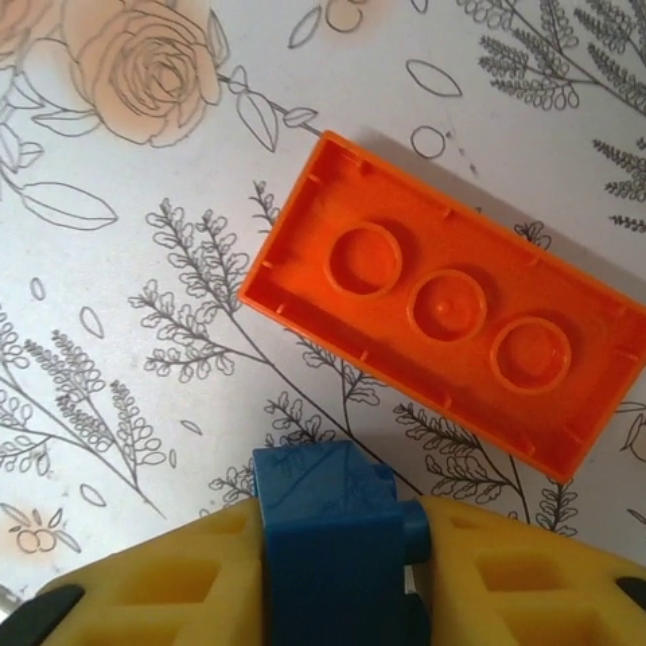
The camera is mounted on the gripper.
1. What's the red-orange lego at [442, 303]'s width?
31 millimetres.
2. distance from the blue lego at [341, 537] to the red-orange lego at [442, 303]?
41 millimetres.
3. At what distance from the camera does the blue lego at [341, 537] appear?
78 millimetres.
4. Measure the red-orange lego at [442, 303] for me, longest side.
63 millimetres.
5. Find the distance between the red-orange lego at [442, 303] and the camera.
90 millimetres.
